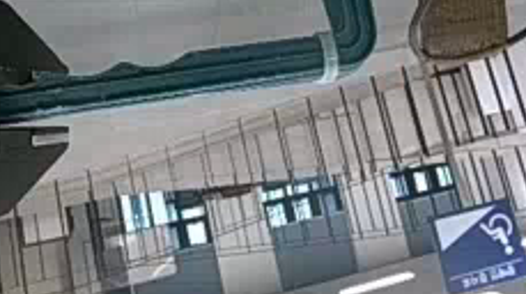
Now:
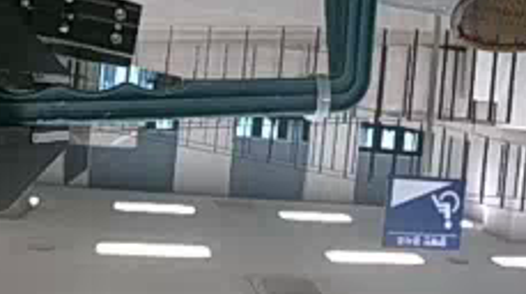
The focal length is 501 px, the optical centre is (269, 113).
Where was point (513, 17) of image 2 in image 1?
[471, 22]
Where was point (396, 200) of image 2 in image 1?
[445, 242]
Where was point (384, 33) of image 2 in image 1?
[372, 79]
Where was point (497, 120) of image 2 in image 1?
[517, 126]
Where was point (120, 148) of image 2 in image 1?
[161, 278]
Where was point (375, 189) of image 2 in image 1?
[425, 236]
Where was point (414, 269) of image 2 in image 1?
out of view
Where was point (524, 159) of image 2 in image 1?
out of view
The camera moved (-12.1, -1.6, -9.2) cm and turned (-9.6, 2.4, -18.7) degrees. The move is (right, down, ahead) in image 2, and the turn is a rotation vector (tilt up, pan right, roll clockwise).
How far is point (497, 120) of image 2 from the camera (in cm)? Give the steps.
In image 1: (517, 126)
Lens distortion: small
Corrected for the turn = (517, 126) rotated by (9.6, -2.4, 18.7) degrees = (488, 118)
Disparity in x = 488 - 497 = -9 px, too small to triangulate
Depth: about 444.4 cm
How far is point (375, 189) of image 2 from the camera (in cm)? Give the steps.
In image 1: (425, 236)
Lens distortion: small
Corrected for the turn = (425, 236) rotated by (9.6, -2.4, 18.7) degrees = (366, 188)
Disparity in x = 366 - 375 = -9 px, too small to triangulate
Depth: about 742.9 cm
